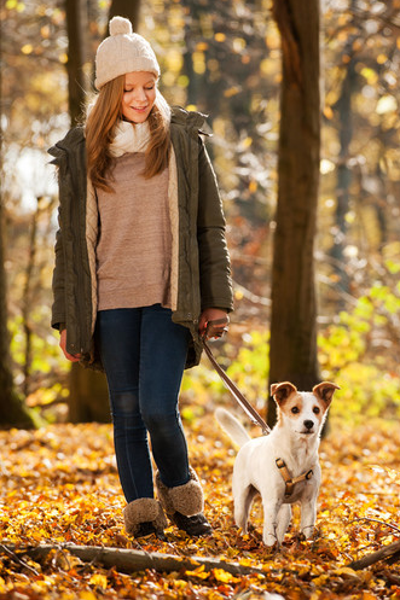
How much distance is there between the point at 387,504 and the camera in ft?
38.5

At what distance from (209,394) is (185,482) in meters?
21.4

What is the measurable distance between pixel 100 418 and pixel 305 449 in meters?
12.0

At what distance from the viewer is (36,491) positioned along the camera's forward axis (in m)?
12.6

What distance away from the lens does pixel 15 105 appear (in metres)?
35.6

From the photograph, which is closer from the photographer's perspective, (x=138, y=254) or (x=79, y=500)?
(x=138, y=254)

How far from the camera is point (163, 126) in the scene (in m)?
8.42

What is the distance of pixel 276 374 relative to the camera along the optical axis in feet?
55.6

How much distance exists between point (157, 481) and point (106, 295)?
1.17 meters

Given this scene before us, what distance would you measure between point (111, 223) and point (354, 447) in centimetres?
1084

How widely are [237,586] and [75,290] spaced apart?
234 centimetres

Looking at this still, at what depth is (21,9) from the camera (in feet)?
89.3

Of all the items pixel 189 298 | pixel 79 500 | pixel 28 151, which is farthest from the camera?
pixel 28 151

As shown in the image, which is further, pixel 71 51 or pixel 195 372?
pixel 195 372

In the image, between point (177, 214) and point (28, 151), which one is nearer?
point (177, 214)

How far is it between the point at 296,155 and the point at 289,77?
32.6 inches

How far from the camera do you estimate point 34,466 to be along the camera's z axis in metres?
14.9

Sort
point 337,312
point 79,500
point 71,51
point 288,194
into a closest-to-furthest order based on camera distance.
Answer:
point 79,500
point 288,194
point 71,51
point 337,312

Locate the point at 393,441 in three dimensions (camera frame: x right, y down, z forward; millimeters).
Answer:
(2344, 1714, 20718)

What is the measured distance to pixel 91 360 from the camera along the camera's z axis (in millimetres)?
8876

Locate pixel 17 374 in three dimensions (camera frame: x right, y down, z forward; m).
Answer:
(-3.20, 1.31, 30.03)

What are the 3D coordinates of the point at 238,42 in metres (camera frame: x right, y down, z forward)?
(0.61, -4.05, 26.98)

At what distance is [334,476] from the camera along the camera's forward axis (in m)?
14.6
